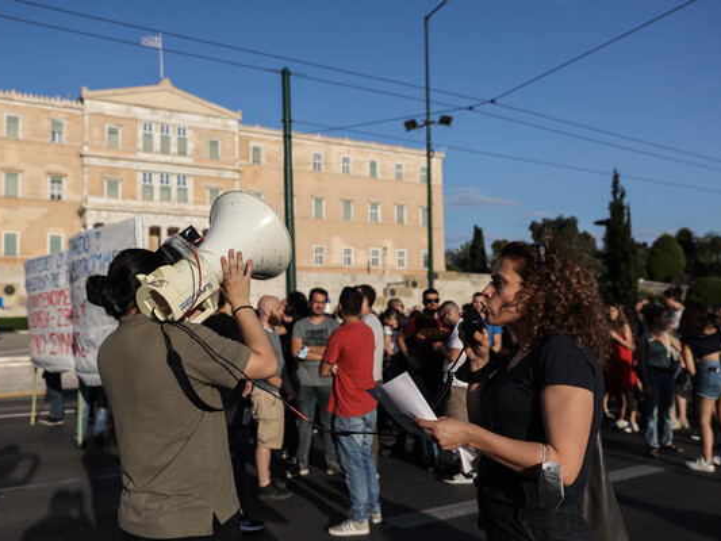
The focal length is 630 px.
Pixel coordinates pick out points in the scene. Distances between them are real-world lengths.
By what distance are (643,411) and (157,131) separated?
42659 millimetres

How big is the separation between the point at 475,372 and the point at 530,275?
1.59ft

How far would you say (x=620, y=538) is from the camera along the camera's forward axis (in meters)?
2.24

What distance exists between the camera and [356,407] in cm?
547

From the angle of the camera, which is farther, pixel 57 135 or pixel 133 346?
pixel 57 135

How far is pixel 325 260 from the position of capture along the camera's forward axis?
52567 millimetres

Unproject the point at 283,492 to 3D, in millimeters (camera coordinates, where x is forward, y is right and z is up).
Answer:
(6217, -768, -2213)

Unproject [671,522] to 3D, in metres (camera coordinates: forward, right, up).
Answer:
(5.44, 2.67, -2.16)

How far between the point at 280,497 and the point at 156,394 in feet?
13.4

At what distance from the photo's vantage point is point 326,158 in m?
52.8

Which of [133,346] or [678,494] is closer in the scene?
[133,346]

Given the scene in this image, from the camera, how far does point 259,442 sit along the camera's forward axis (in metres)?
6.17

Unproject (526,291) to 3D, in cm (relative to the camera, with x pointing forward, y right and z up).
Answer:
(229, 60, -8)

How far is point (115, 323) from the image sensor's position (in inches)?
279

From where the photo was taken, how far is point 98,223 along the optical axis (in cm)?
4229

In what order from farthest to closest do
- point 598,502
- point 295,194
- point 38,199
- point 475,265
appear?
point 475,265 > point 295,194 > point 38,199 > point 598,502

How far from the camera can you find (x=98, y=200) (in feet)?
140

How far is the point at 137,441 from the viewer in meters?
2.46

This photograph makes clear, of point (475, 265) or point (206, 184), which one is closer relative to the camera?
point (206, 184)

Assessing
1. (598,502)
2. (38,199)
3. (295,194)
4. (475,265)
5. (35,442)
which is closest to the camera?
(598,502)

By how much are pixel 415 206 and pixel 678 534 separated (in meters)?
52.9

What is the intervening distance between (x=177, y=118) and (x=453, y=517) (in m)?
45.8

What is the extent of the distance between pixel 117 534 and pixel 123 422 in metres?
3.12
